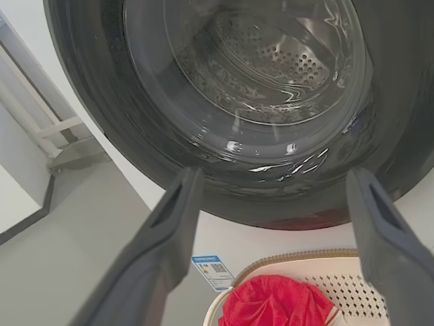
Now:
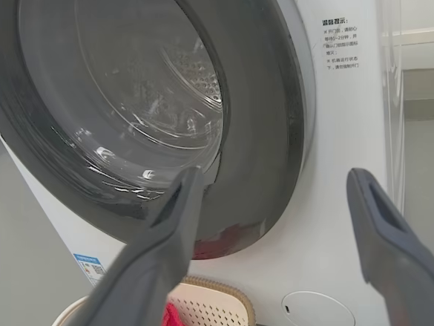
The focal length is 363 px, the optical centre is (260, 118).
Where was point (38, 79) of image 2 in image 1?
[147, 79]
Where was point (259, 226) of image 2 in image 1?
[424, 166]
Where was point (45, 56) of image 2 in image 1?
[151, 54]
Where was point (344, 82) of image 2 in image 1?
out of view
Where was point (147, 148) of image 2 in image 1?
[263, 126]
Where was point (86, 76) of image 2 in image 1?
[193, 66]
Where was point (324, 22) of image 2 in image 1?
out of view
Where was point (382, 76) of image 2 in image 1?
out of view
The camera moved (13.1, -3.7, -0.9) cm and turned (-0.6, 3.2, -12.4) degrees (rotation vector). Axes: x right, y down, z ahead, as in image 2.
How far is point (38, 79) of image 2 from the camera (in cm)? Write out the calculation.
Match in image 1: (147, 79)
Lens distortion: small
Without the rotation = (147, 79) rotated by (0.6, -3.2, 12.4) degrees = (136, 48)
Parallax in x = 136 − 38 = 98 px
Pixels from centre = 136 − 260 = -124 px
Depth = (focal length × move right − pixels from centre × move ahead) ÷ parallax = (363 × 13.1 − (-124) × (-0.9)) ÷ 98 = (4755.3 − 111.6) ÷ 98 = 4643.7 ÷ 98 = 47.4 cm
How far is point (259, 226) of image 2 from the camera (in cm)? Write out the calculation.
Match in image 1: (424, 166)
Lens distortion: small
Without the rotation = (424, 166) rotated by (0.6, -3.2, 12.4) degrees = (387, 192)
Parallax in x = 387 − 259 = 128 px
Pixels from centre = 387 − 260 = 127 px
Depth = (focal length × move right − pixels from centre × move ahead) ÷ parallax = (363 × 13.1 − 127 × (-0.9)) ÷ 128 = (4755.3 − (-114.3)) ÷ 128 = 4869.6 ÷ 128 = 38.0 cm
